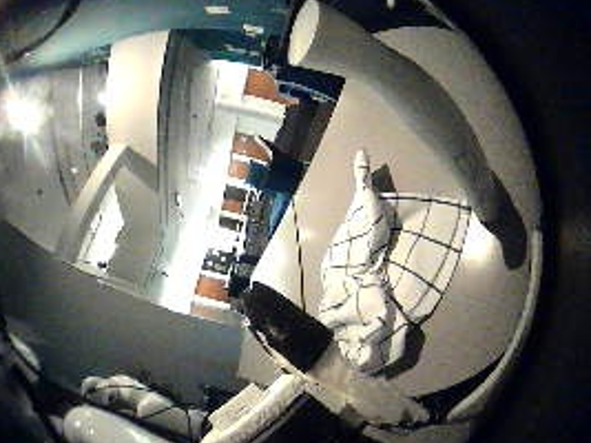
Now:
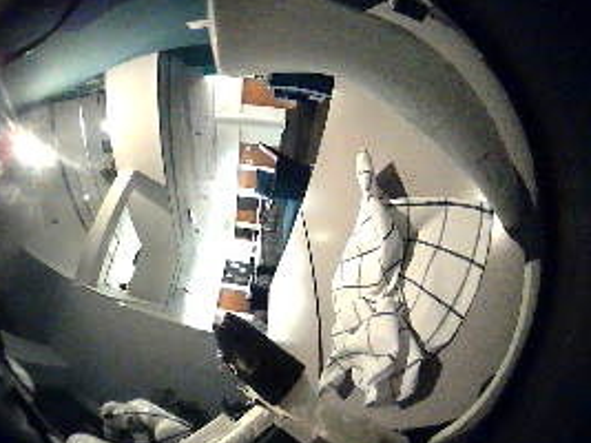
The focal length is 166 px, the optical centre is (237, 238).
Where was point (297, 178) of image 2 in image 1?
[291, 171]
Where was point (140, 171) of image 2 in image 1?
[132, 148]
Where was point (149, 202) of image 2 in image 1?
[137, 181]
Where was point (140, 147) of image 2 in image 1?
[135, 123]
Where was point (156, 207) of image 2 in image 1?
[143, 186]
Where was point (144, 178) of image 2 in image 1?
[136, 156]
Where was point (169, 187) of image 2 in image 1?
[159, 167]
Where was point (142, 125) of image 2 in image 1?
[140, 101]
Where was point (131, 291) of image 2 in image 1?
[111, 270]
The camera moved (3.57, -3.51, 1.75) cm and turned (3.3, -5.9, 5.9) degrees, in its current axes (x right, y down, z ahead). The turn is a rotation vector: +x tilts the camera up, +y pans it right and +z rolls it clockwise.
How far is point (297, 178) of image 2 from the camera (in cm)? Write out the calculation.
Same point in image 1: (291, 171)
Lens distortion: small
With the camera's turn undone = (291, 171) rotated by (-3.3, 5.9, -5.9) degrees = (302, 174)
Shift in x = 302 − 297 = 5 px, too small to triangulate
Depth ≈ 170.3 cm
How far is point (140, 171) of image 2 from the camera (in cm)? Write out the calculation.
Same point in image 1: (132, 148)
Lens distortion: too large to triangulate
Depth ≈ 320.2 cm
